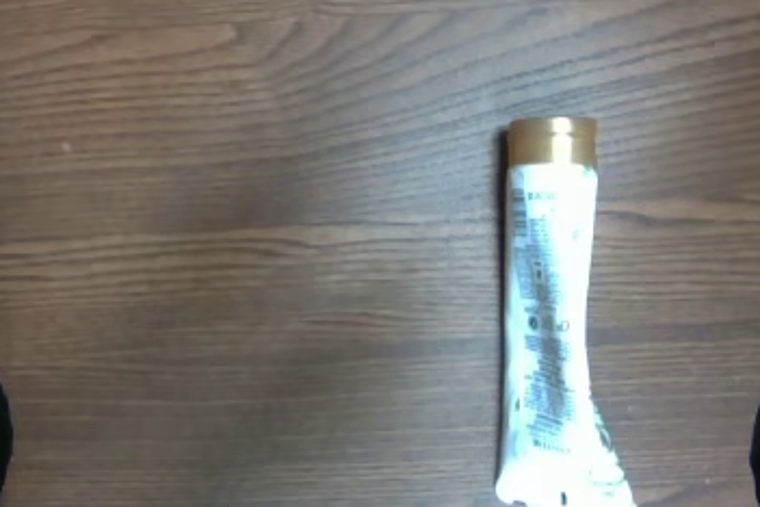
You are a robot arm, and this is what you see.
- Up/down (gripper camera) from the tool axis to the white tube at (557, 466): down
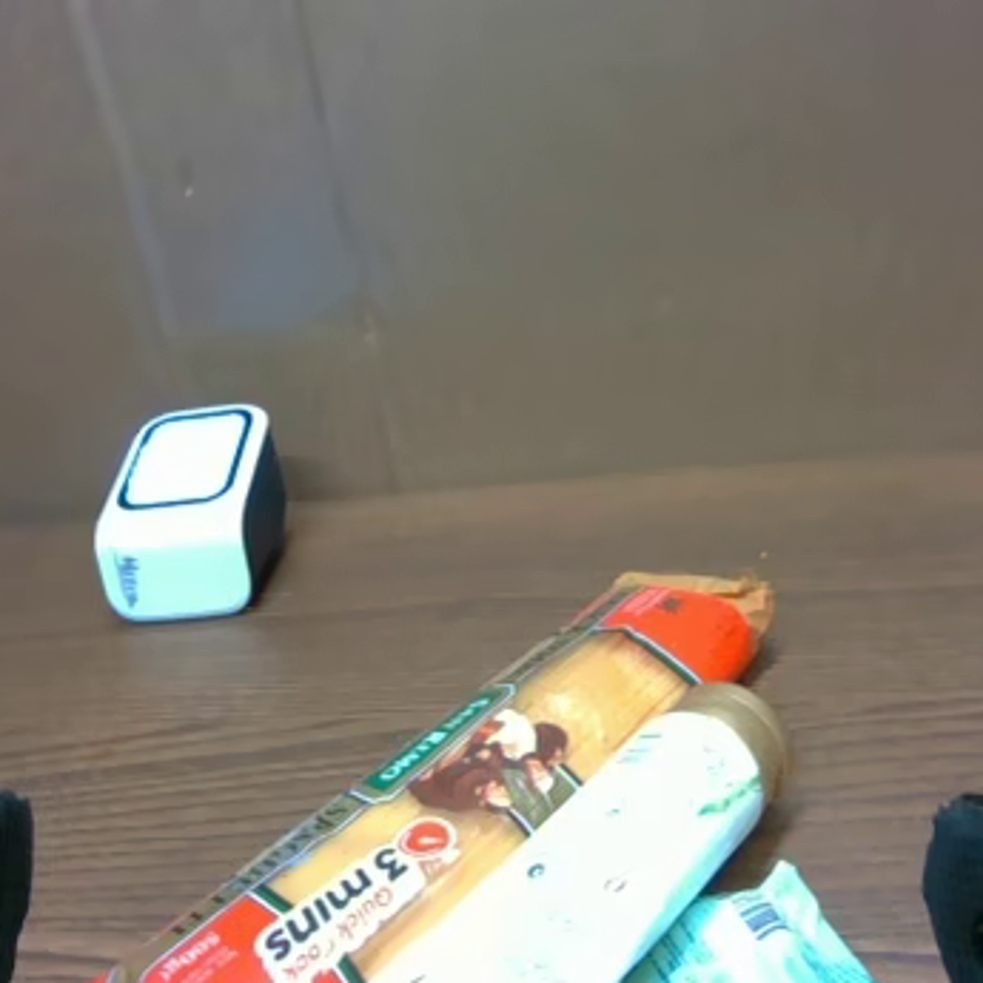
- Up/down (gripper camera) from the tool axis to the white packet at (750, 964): down
